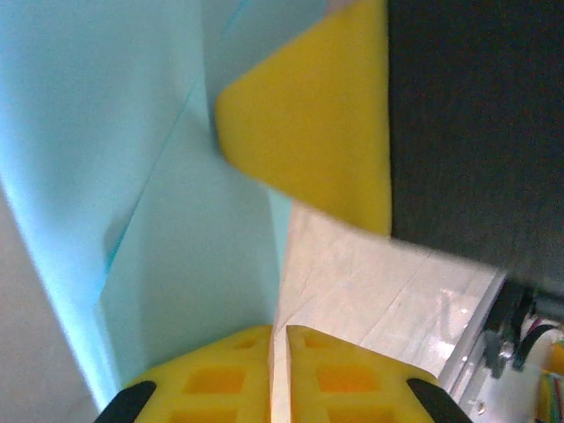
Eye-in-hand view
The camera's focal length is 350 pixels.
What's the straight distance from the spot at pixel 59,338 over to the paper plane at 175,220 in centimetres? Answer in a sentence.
They're about 2.8 centimeters apart.
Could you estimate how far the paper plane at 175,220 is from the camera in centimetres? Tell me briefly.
7.0 centimeters or so.
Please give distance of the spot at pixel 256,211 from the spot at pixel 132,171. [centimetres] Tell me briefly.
About 3.2 centimeters.
